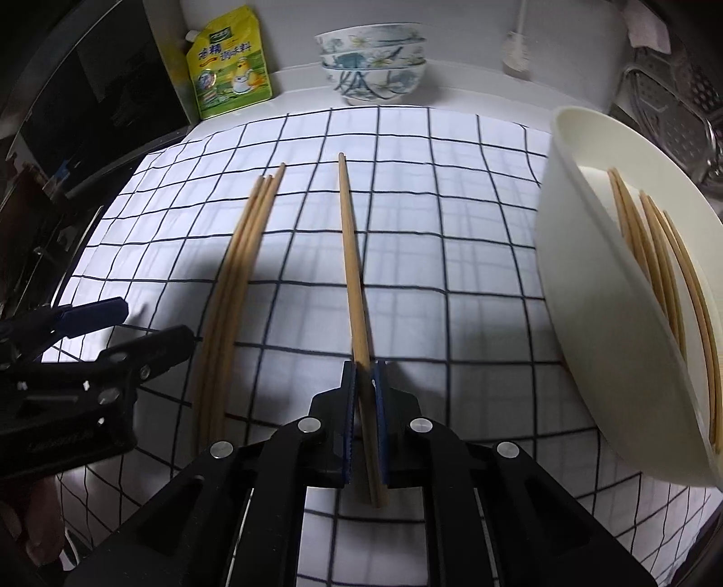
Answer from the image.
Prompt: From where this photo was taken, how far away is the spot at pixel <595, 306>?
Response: ~7.8 centimeters

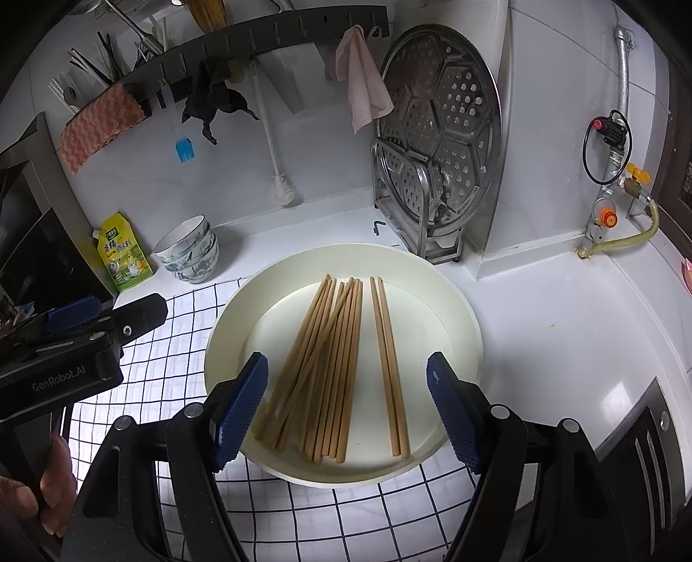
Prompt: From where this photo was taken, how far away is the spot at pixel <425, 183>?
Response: ~30.5 centimeters

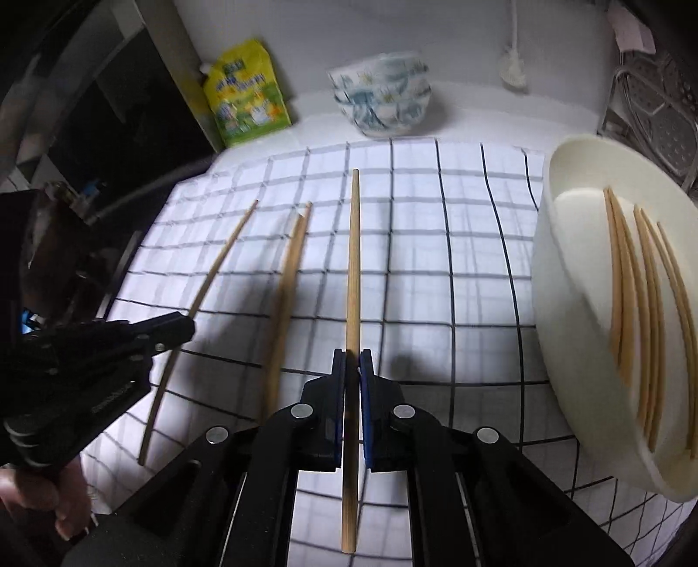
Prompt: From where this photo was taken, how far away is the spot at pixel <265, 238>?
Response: ~23.4 centimeters

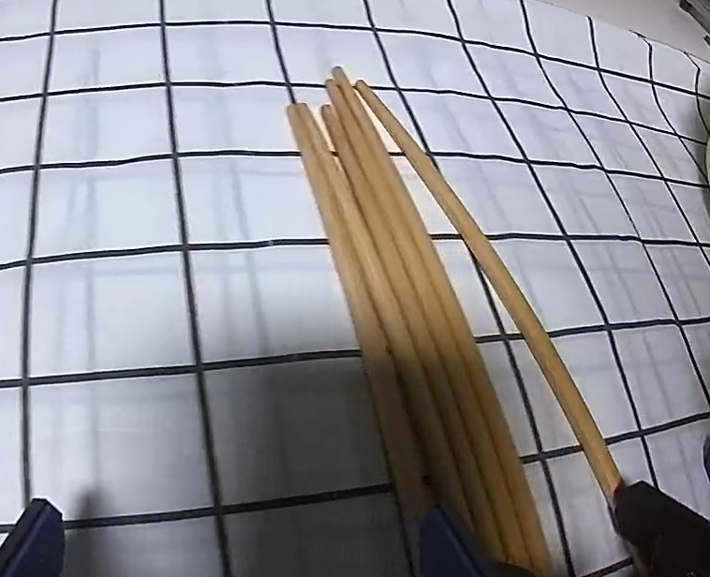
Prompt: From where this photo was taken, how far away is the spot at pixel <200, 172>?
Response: ~18.0 centimeters

